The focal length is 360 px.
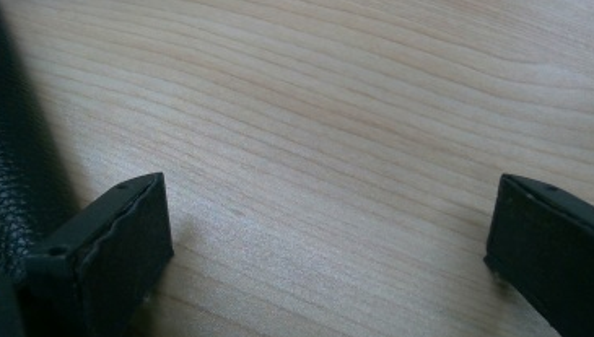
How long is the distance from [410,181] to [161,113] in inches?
3.28

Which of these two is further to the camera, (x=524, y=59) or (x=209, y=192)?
(x=524, y=59)

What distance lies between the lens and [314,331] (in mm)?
87

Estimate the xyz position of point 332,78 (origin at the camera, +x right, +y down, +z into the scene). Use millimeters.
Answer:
(13, -31, 124)

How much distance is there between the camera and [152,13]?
0.140m

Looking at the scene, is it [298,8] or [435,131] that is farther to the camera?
[298,8]

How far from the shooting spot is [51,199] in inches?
3.39

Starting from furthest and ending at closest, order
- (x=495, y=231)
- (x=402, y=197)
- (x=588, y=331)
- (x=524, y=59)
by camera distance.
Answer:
(x=524, y=59)
(x=402, y=197)
(x=495, y=231)
(x=588, y=331)

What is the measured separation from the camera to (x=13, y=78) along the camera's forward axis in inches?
4.14

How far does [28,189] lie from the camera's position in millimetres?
85

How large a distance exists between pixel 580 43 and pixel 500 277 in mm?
100

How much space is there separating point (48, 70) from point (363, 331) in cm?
13.7

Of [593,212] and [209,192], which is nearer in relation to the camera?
[593,212]

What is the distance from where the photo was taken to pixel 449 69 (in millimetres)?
126

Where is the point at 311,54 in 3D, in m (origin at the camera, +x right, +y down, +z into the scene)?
(0.005, -0.042, 0.129)

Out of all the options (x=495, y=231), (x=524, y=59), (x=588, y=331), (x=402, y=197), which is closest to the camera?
(x=588, y=331)

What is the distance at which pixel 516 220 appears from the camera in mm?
75

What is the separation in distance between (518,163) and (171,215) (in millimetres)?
105

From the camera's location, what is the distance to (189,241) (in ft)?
0.321

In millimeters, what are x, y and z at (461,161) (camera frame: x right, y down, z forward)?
(51, -2, 109)

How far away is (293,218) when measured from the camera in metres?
0.101

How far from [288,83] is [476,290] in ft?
0.278

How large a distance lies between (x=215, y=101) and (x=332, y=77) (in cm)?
4.2
